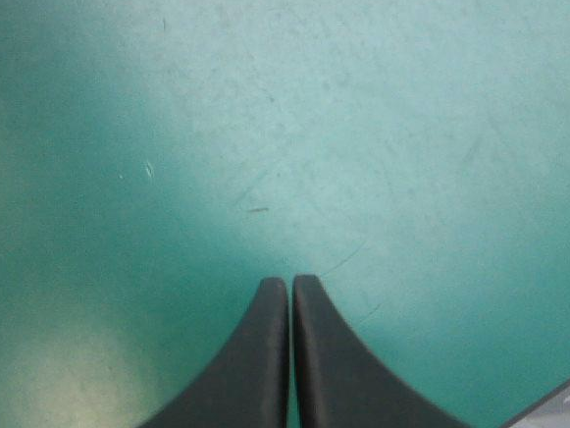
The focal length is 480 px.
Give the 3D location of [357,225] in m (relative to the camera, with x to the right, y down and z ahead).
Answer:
(0.031, 0.005, 0.209)

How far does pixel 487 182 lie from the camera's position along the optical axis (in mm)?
213

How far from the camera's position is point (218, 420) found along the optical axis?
65 millimetres

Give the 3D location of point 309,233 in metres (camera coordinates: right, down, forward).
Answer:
(0.010, 0.008, 0.208)

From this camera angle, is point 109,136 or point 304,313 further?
point 109,136

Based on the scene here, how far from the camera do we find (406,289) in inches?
8.14

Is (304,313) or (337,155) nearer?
(304,313)

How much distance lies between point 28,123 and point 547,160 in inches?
8.86

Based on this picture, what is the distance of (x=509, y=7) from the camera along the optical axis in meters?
0.223

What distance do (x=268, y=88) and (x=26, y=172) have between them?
0.108 metres

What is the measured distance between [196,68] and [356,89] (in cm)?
7.2

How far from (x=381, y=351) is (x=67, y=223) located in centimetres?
14.0

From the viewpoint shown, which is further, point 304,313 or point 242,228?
point 242,228

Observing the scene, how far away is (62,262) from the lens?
0.202 metres

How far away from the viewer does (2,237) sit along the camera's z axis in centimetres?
20.2

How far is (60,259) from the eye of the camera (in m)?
0.202

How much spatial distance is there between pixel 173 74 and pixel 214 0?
1.55 inches

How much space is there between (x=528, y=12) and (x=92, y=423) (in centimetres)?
25.9

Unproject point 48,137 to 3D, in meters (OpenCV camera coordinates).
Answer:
(-0.100, -0.032, 0.206)

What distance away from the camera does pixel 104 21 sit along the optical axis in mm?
212

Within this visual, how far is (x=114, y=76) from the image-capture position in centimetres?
21.0
